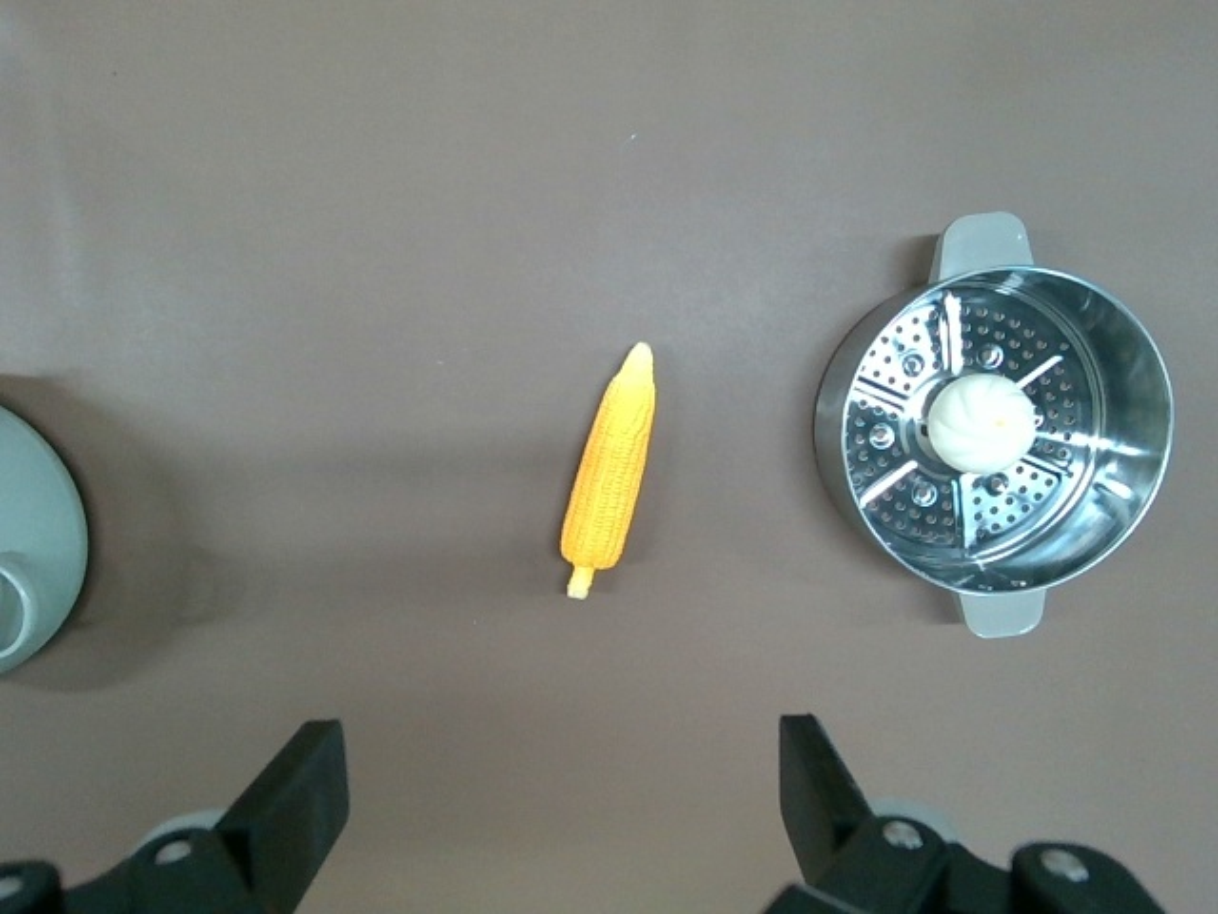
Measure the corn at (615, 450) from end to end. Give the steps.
Physical span ≈ 21.3 cm
Opposite edges: (577, 596), (644, 343)
Span in pixels = √((644 - 577)² + (596 - 343)²) = 262 px
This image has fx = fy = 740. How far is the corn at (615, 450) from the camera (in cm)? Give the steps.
Depth = focal length × physical span / span in pixels = 740 × 21.3 / 262 = 60.2 cm
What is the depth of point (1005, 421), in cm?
56.0
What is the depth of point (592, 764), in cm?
64.5
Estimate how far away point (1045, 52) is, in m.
0.555
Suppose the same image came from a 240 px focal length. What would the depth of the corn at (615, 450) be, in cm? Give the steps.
Depth = focal length × physical span / span in pixels = 240 × 21.3 / 262 = 19.5 cm
